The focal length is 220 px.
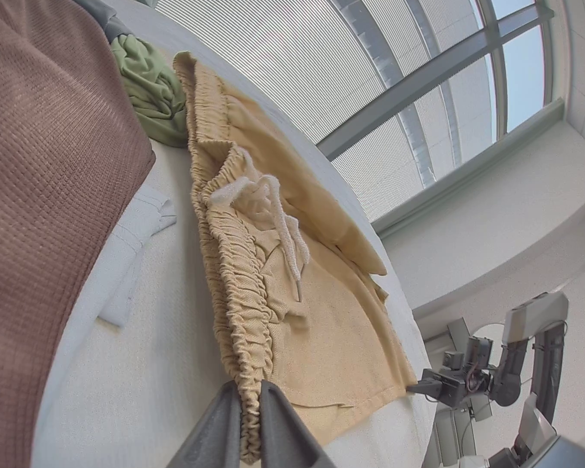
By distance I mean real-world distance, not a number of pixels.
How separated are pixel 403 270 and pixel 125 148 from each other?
7.337 ft

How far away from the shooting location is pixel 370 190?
6.153 ft

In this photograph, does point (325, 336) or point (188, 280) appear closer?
point (188, 280)

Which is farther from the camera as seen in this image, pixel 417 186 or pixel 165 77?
pixel 417 186

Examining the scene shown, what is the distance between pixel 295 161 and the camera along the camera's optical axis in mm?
207

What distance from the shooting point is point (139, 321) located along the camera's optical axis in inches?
3.15

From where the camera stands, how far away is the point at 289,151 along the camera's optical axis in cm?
20.2

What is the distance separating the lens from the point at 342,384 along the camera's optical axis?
0.170m

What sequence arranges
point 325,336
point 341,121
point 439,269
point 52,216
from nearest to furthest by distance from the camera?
point 52,216
point 325,336
point 341,121
point 439,269

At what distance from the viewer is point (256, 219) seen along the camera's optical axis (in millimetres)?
137

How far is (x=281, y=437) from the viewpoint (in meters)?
0.051

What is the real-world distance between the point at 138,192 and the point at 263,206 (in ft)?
0.252

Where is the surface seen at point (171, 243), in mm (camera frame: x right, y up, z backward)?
(-71, -4, -119)

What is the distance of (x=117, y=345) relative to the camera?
0.066m

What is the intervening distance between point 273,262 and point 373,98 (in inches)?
64.65

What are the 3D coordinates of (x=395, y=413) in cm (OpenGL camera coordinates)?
(17.6, -26.6, -27.4)

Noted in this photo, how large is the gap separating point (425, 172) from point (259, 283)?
2.212 metres

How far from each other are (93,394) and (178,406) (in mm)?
38

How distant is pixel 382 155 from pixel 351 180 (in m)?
0.299

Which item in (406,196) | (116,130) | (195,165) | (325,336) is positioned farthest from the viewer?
(406,196)

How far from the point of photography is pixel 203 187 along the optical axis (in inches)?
5.38

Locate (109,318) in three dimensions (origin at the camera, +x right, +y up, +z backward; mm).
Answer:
(-75, -34, -68)
